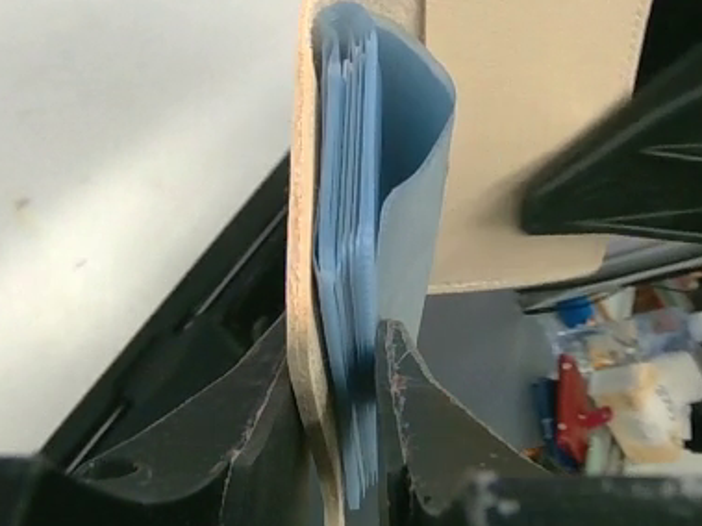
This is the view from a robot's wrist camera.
1. distance camera the surface at (619, 52)
A rough figure will do.
17 centimetres
2. distance camera the surface at (21, 139)
A rough figure will do.
45 centimetres
3. distance camera the surface at (234, 519)
A rough figure will do.
7 centimetres
4. distance camera the surface at (84, 239)
A rough figure will do.
47 centimetres
